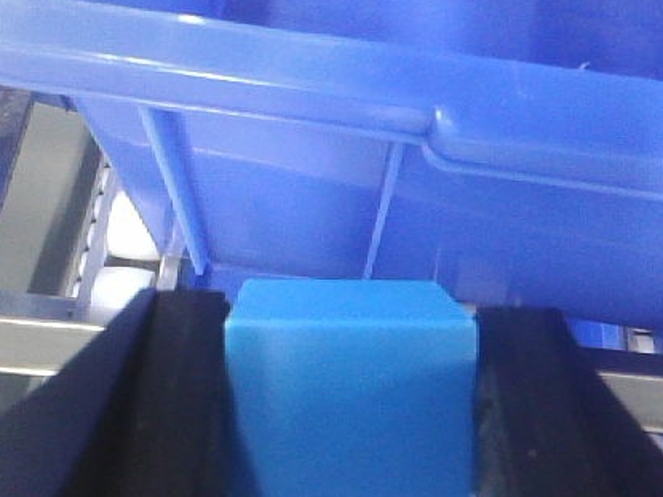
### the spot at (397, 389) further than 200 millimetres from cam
No

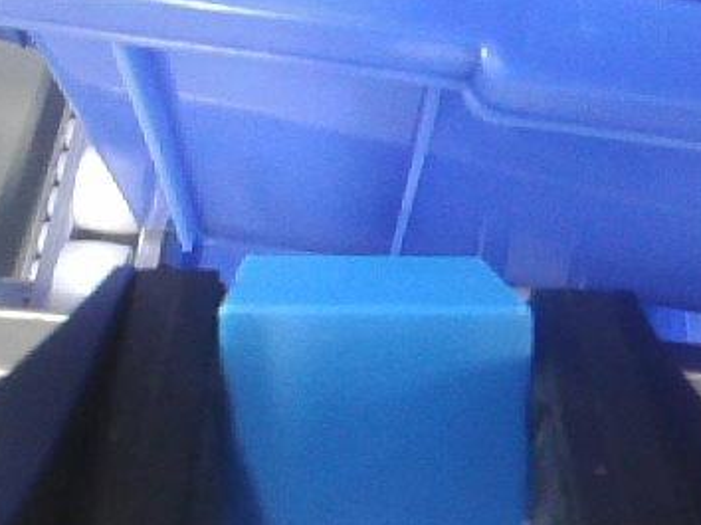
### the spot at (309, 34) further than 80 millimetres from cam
Yes

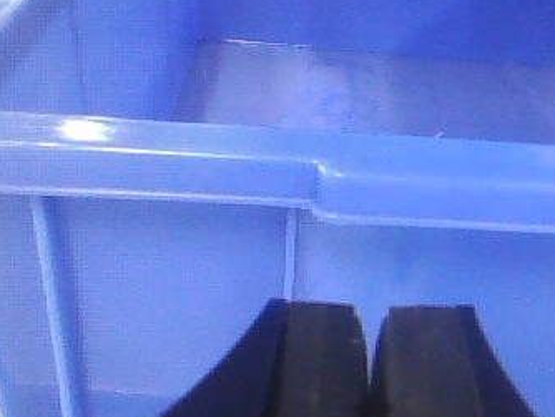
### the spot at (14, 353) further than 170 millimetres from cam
Yes

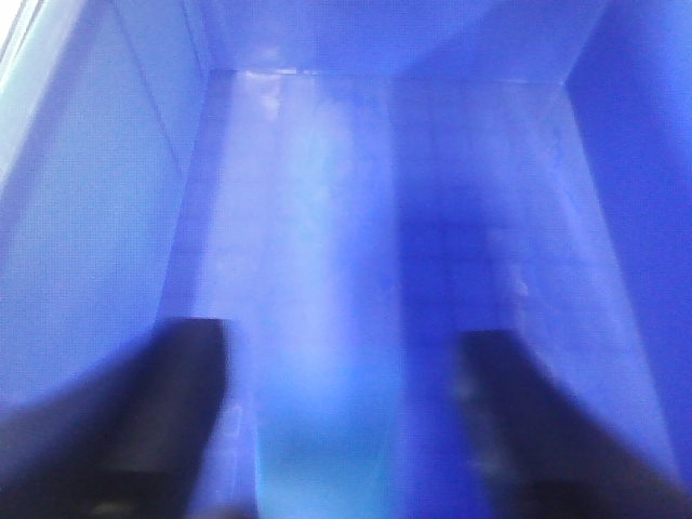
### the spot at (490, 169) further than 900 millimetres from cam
No

